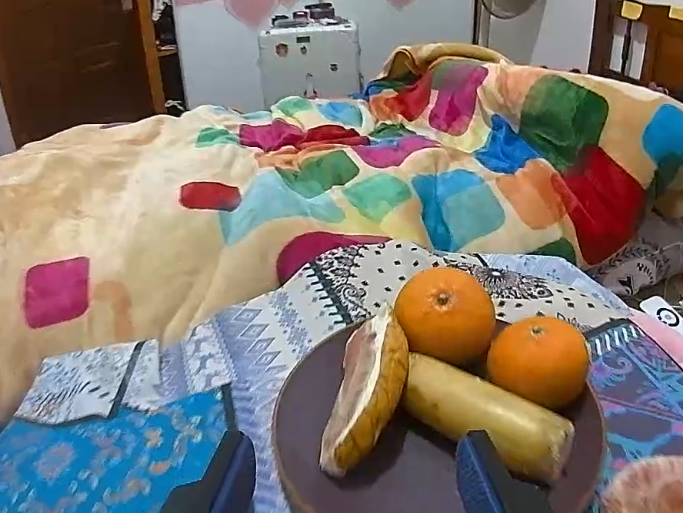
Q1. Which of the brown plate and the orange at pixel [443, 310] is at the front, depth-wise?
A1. The brown plate

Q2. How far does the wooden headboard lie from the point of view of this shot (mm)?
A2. 1015 millimeters

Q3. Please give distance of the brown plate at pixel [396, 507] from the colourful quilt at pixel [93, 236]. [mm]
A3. 480 millimeters

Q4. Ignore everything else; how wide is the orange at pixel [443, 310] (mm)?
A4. 64 millimeters

